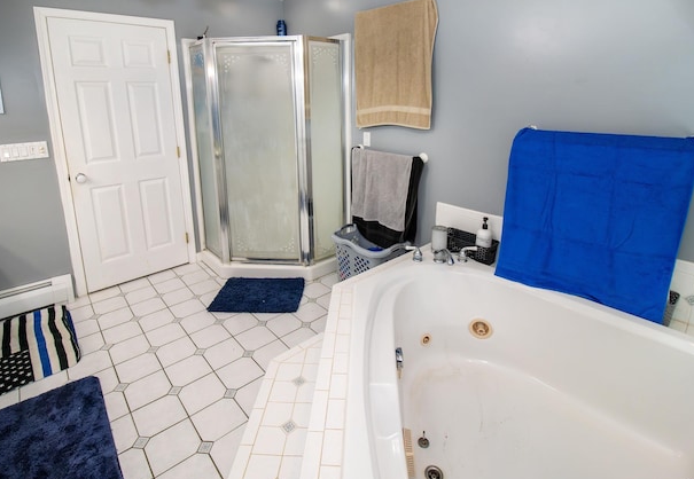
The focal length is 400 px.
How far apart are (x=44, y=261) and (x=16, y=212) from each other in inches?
15.0

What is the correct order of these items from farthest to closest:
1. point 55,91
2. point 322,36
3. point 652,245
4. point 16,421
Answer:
point 322,36, point 55,91, point 16,421, point 652,245

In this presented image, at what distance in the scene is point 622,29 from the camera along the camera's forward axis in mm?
1621

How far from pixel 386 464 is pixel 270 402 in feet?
2.62

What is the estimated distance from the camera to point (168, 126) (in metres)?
3.18

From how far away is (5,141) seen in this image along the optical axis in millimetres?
2486

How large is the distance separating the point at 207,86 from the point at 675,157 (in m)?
2.81

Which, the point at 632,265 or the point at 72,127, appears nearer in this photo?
the point at 632,265

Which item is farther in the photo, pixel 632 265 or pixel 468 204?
pixel 468 204

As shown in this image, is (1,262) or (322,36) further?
(322,36)

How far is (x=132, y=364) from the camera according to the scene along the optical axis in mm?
2255

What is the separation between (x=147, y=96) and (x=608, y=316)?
3254mm

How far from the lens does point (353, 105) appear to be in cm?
307

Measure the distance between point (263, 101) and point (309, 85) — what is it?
367 mm

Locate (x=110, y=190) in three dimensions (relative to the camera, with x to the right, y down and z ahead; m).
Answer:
(-1.79, -0.37, 3.00)

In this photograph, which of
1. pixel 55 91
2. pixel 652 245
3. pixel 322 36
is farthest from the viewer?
pixel 322 36

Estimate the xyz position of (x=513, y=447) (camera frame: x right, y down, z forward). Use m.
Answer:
(0.66, 0.82, 1.61)

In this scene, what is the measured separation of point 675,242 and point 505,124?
94 cm

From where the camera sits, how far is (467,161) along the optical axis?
91.4 inches

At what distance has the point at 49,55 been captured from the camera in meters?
2.56

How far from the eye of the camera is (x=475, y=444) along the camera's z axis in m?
1.62

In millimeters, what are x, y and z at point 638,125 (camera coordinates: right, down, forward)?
(1187, -466, 1648)

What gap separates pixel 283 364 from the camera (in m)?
2.01
